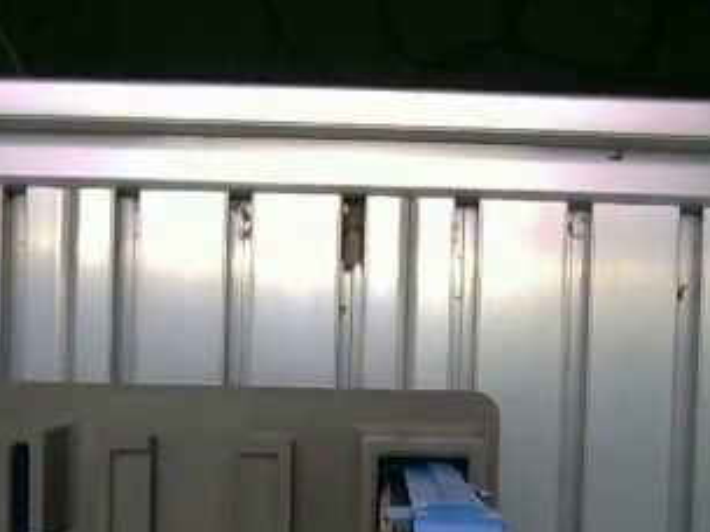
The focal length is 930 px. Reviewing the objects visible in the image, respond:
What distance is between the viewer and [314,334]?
33.1 cm

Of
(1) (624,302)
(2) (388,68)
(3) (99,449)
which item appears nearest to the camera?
(3) (99,449)

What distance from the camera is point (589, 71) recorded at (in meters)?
1.199

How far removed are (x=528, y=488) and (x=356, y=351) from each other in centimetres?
7.9

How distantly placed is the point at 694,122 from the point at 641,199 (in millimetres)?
33

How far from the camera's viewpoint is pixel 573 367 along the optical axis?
12.97 inches

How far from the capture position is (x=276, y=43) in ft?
3.983

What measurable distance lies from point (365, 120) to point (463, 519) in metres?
0.196

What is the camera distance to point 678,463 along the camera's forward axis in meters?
0.326

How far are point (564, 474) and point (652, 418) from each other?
38 millimetres

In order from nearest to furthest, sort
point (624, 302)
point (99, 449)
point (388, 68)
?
point (99, 449) → point (624, 302) → point (388, 68)

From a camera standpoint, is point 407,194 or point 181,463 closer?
point 181,463

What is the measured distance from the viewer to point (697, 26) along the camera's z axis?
3.939ft

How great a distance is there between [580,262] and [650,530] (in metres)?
0.100

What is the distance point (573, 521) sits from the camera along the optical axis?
1.060 feet

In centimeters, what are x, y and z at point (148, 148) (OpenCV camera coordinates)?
(-7.3, -4.1, 34.0)

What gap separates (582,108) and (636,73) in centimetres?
92.4

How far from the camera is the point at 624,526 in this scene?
1.054 ft

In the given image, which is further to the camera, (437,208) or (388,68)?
(388,68)

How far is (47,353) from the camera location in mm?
331

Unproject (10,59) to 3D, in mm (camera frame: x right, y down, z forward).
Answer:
(-435, -258, 1222)

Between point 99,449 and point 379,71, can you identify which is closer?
point 99,449

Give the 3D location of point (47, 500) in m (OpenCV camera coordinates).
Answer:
(-0.100, 0.076, 0.298)
